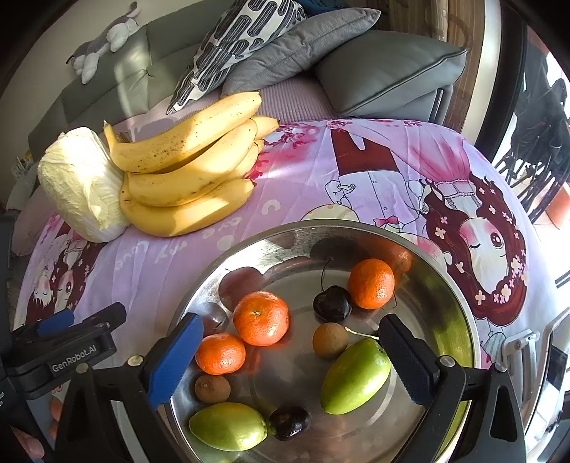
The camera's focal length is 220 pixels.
I need to know if the spot at pixel x=254, y=68 is closer than 630 millimeters to the camera. (Y/N)
Y

I'd like to know the distance between the spot at pixel x=343, y=321 and the spot at pixel x=140, y=266.
223 millimeters

So how far away from us is the spot at pixel x=104, y=297 in this picture?
195 millimeters

